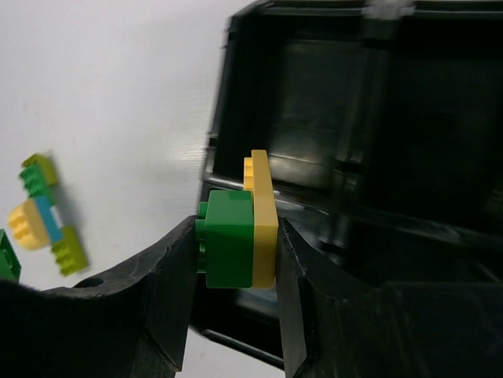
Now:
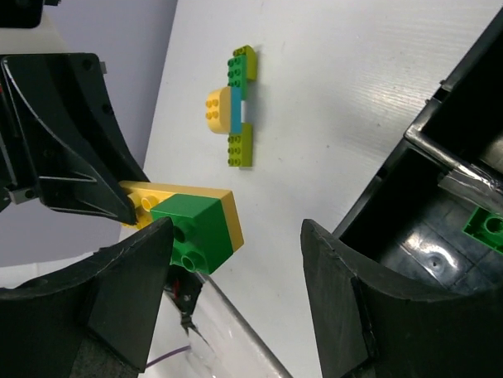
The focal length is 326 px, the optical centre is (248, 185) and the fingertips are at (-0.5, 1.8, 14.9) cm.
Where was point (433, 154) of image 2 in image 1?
[229, 185]
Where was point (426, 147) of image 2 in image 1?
[221, 183]
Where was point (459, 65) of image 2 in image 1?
[214, 119]
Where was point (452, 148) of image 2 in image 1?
[238, 176]
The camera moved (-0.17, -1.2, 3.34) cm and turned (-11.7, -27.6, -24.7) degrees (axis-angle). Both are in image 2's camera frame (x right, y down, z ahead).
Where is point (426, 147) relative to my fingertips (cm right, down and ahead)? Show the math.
Same point in image 1: (221, 183)
Lens distortion: small, but there's too little parallax to triangulate reliably
Depth ≈ 21.4 cm
Right of the camera = (x − centre x) × depth / focal length = (426 − 248) × 21.4 / 326 = 11.7 cm
Down from the camera = (y − centre y) × depth / focal length = (147 − 185) × 21.4 / 326 = -2.5 cm
From the fingertips = (right, down, depth) − fingertips = (11.7, -2.5, 21.4) − (-0.5, 1.8, 14.9) = (12.2, -4.3, 6.5) cm
Between the fingers? no
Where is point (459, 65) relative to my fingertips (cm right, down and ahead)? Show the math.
Same point in image 1: (214, 119)
Lens distortion: small, but there's too little parallax to triangulate reliably
Depth ≈ 20.3 cm
Right of the camera ≈ 13.4 cm
Down from the camera ≈ -7.5 cm
From the fingertips = (right, down, depth) − fingertips = (13.4, -7.5, 20.3) − (-0.5, 1.8, 14.9) = (13.9, -9.3, 5.4) cm
Between the fingers? no
